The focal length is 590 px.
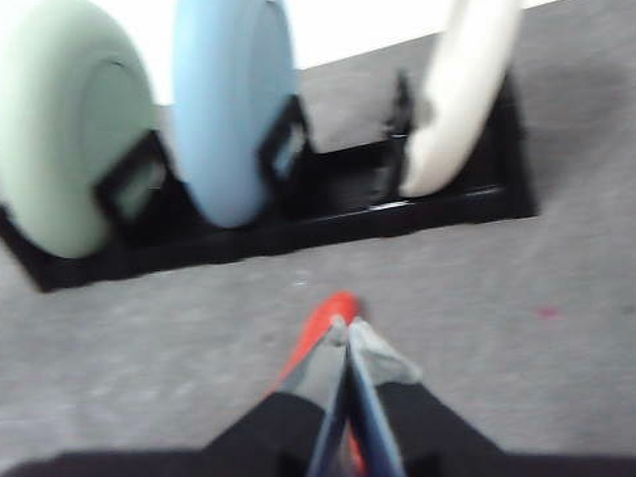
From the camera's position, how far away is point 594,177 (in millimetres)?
370

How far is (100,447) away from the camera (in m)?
0.33

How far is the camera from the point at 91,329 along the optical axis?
432 mm

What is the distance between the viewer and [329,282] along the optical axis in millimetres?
380

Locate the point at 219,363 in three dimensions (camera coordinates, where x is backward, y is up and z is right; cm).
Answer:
(-35.3, -7.4, -5.8)

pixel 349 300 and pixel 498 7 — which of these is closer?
pixel 498 7

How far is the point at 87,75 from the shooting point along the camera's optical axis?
41.2 centimetres

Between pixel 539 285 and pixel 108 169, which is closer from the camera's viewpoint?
pixel 539 285

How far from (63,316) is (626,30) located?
54.7cm

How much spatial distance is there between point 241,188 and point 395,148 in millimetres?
124

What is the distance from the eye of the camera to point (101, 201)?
0.44 m

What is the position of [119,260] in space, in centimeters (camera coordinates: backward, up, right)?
(-47.0, -1.7, -15.4)

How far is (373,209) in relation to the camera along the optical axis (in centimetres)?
38.8

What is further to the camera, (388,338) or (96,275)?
(96,275)

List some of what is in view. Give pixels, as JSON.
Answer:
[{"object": "carrot", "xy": [328, 319]}]

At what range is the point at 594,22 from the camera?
0.58 m

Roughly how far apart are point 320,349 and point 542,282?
0.23 metres

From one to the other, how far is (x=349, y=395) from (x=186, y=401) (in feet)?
0.80
